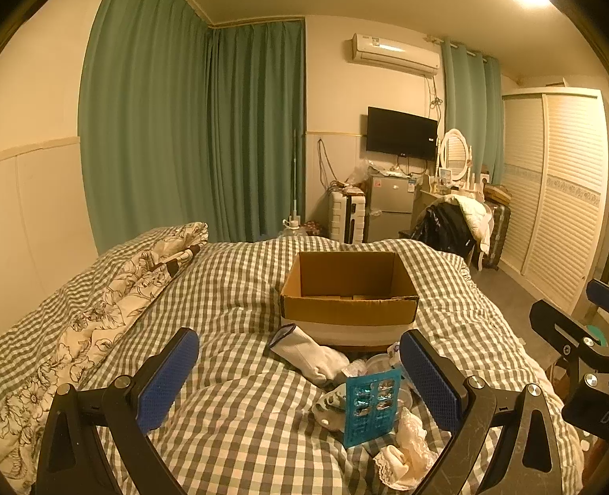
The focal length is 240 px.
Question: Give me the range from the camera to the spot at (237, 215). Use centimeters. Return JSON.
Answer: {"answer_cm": 242.0}

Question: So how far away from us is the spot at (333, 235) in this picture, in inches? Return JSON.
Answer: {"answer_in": 79.5}

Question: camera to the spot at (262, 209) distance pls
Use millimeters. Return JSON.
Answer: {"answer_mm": 2409}

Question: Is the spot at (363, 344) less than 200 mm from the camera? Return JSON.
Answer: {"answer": false}

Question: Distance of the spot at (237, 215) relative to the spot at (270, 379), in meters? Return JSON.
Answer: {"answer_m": 2.281}

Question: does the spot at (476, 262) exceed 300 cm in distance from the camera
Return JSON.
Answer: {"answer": false}

